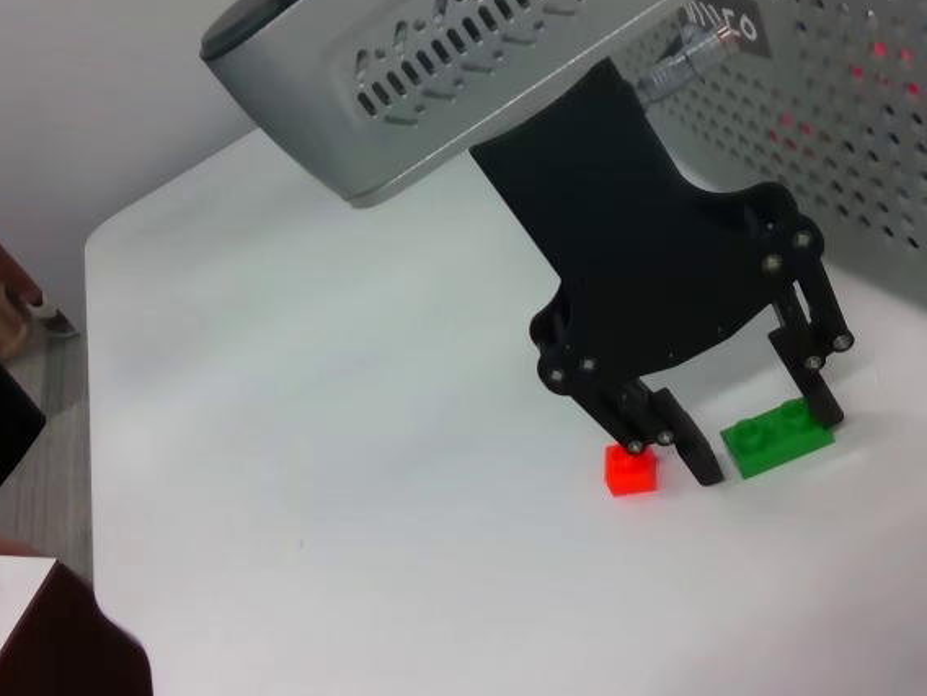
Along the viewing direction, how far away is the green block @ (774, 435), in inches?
12.7 in

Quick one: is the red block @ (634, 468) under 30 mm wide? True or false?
true

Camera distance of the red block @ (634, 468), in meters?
0.336 m

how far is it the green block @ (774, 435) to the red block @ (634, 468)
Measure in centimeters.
4.6 cm

